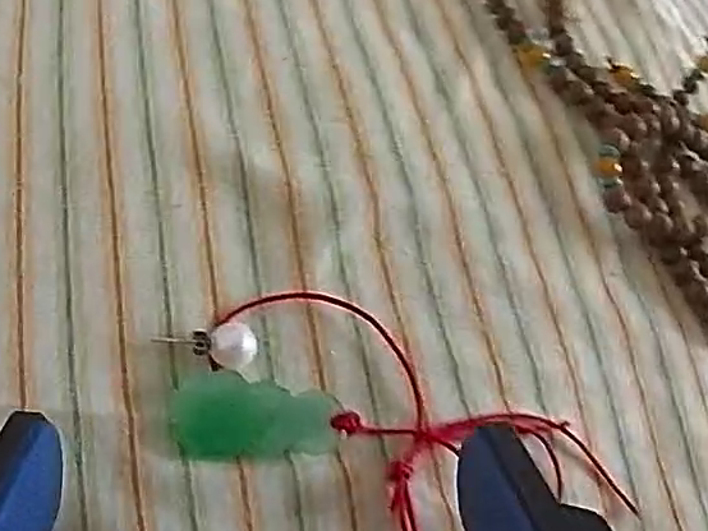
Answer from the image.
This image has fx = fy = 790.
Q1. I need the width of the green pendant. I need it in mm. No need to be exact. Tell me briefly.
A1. Just about 14 millimeters.

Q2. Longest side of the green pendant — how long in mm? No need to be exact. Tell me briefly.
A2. Estimated 30 millimeters.

